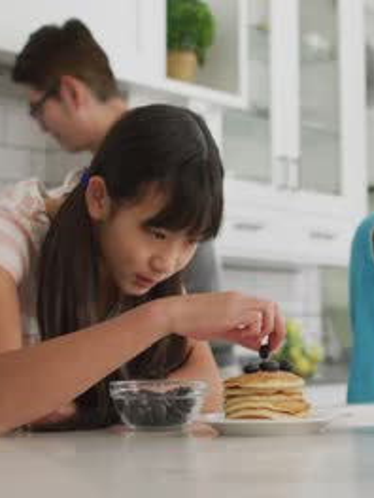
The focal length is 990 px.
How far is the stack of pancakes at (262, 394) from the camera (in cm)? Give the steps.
Endpoints: (223, 407), (310, 403)
True size ≈ 10.1 cm
Size in pixels = √((310 - 223)² + (407 - 403)²) = 87 px
Distance from the camera = focal length · true size / size in pixels = 990 · 10.1 / 87 = 114.9 cm
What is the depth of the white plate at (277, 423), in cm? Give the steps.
Endpoints: (203, 421), (347, 416)
True size ≈ 16.1 cm
Size in pixels = √((347 - 203)² + (421 - 416)²) = 144 px
Distance from the camera = focal length · true size / size in pixels = 990 · 16.1 / 144 = 110.7 cm
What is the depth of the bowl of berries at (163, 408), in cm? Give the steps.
Endpoints: (110, 396), (204, 396)
True size ≈ 11.4 cm
Size in pixels = 204 - 110 = 94 px
Distance from the camera = focal length · true size / size in pixels = 990 · 11.4 / 94 = 120.1 cm
